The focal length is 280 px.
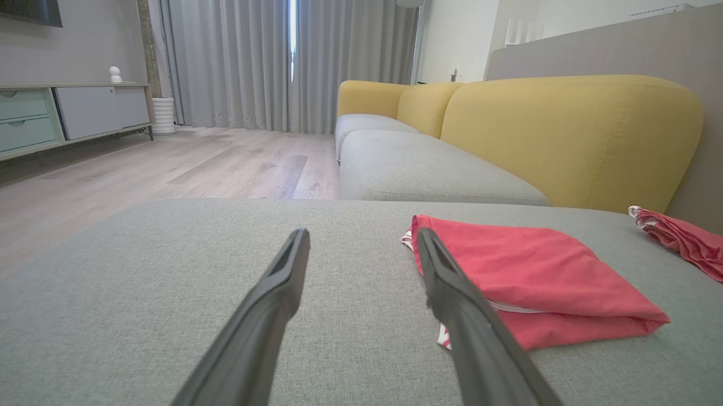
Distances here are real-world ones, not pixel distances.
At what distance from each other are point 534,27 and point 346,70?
220.8 cm

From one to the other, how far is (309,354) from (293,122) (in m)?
3.691

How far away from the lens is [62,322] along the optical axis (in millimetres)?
208

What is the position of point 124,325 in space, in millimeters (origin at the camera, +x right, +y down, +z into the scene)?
(-189, 88, 211)

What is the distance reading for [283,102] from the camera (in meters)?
3.451

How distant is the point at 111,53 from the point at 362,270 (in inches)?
128.84

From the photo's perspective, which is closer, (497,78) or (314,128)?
(497,78)

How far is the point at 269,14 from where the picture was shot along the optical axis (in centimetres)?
306.1

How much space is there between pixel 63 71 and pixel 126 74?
66.8 centimetres

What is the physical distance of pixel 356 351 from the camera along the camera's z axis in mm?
209

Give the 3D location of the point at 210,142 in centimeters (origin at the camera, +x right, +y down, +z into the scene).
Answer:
(-144.4, -69.4, 259.6)

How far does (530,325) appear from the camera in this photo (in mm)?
225

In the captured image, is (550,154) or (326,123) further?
(326,123)

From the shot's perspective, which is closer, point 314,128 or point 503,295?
point 503,295

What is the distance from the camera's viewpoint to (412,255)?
1.060 feet

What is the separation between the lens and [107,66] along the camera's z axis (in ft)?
7.312

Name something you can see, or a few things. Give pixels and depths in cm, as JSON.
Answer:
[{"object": "garment", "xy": [536, 276], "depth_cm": 25.8}]

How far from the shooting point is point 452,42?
89.03 inches
